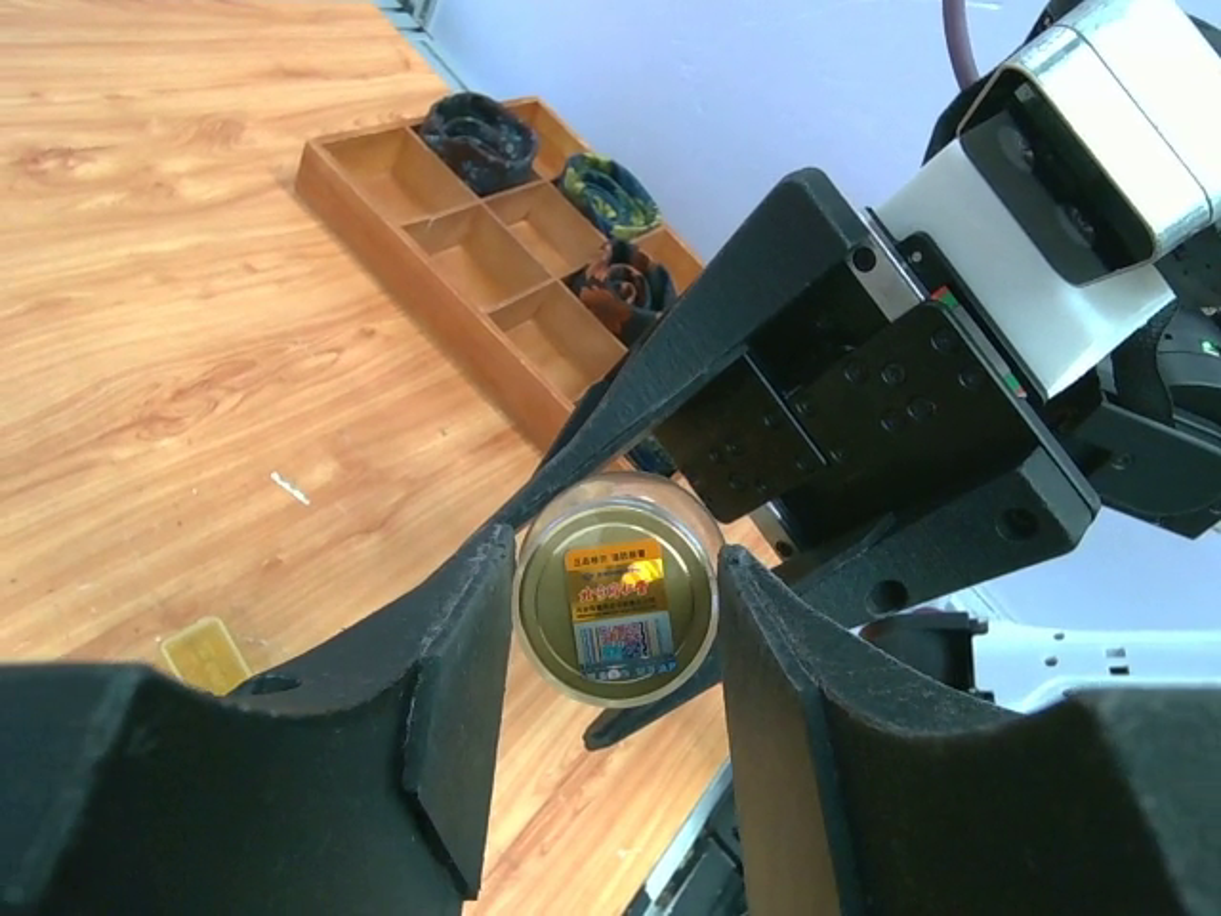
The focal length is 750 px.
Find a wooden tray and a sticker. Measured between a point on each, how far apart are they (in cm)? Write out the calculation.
Wooden tray: at (477, 266), depth ≈ 58.2 cm
Sticker: at (617, 581), depth ≈ 14.0 cm
Difference across the image ≈ 20.9 cm
Depth difference = 58.2 - 14.0 = 44.2 cm
Distance = sqrt(difference across the image^2 + depth difference^2) = sqrt(20.9^2 + 44.2^2) = 48.9 cm
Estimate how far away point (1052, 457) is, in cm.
16.0
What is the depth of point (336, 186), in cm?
51.1
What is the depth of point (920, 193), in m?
0.17
